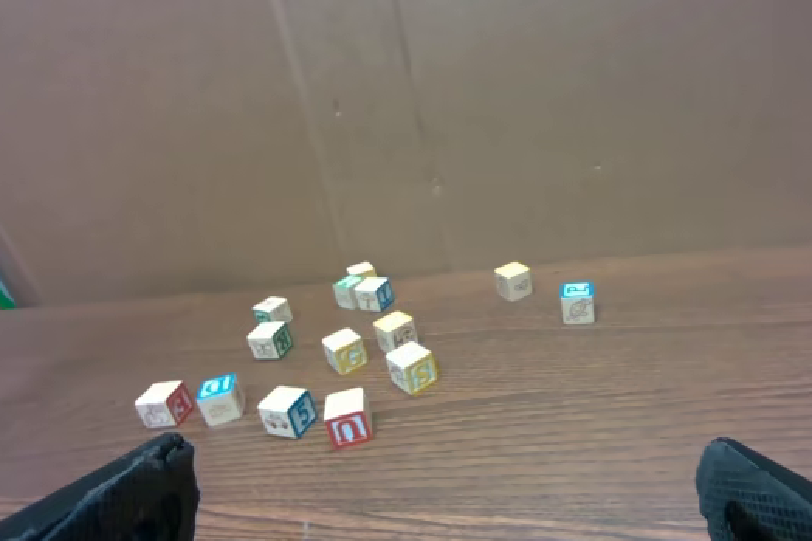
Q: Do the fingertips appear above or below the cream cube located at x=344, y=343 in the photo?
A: Below.
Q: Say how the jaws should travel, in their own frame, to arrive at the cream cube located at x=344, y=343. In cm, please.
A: 11.0 cm left, 18.4 cm down, 33.5 cm forward.
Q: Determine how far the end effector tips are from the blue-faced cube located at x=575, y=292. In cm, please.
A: 40.2 cm.
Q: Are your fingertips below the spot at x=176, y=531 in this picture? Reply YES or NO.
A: NO.
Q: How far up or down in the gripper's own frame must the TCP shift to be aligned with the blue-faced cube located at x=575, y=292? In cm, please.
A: 14.1 cm down.
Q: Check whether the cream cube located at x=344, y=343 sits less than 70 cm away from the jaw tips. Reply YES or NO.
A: YES.
